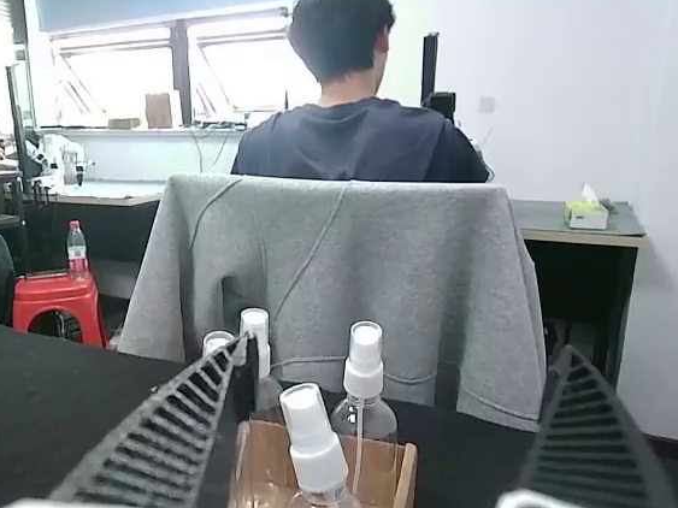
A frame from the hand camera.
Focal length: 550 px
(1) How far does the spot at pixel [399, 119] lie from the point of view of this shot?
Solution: about 71 centimetres
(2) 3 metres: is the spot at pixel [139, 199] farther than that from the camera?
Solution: no
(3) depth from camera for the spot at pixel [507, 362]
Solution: about 63 centimetres
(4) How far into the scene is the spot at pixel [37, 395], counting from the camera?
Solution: about 51 centimetres
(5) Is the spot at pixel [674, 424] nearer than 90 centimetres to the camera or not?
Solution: no
